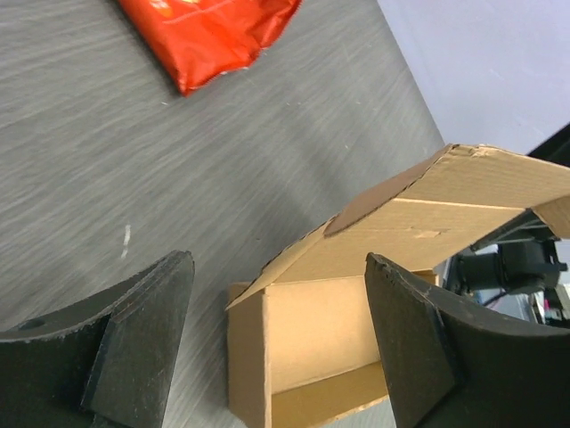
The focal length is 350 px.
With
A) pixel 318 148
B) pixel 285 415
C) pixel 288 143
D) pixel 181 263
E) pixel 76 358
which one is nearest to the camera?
pixel 76 358

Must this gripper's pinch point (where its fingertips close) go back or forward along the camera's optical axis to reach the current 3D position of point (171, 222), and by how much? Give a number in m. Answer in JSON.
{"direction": "forward", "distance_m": 0.102}

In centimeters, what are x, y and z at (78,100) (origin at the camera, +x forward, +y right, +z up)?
(22.5, -13.4, 7.5)

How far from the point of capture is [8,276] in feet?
0.586

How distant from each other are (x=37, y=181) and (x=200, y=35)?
0.568 feet

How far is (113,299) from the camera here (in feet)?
0.298

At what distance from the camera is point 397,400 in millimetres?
108

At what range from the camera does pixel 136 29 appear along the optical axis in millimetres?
267

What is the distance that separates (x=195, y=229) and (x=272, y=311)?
92 mm

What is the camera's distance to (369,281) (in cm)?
14.1

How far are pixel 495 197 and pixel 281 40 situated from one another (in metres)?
0.307

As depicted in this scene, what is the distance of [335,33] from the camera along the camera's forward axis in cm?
50.5

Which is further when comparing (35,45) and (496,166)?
(35,45)

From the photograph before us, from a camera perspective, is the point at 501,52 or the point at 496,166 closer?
the point at 496,166

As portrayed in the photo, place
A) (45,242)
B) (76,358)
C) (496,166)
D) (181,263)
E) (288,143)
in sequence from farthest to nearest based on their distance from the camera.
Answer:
(288,143) > (45,242) > (496,166) > (181,263) > (76,358)

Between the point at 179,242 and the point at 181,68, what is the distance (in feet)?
0.434

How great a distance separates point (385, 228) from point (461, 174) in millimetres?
53

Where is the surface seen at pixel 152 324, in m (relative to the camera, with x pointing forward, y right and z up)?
(0.104, -0.040, -0.032)

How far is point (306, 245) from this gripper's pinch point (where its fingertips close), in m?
0.057

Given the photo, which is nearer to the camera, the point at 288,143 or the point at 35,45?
the point at 35,45

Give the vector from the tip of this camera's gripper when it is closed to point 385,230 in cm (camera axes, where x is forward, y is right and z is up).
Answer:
(5.0, 6.0, 1.0)

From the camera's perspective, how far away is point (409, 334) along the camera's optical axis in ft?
0.319

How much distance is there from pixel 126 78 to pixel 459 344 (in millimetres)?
267

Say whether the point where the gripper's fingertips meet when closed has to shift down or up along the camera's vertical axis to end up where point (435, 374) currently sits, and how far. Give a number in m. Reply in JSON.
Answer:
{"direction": "down", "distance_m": 0.019}

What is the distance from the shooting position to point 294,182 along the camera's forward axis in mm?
361

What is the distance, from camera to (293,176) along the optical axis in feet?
1.186

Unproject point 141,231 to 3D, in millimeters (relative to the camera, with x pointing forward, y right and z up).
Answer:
(234, -97, -10)
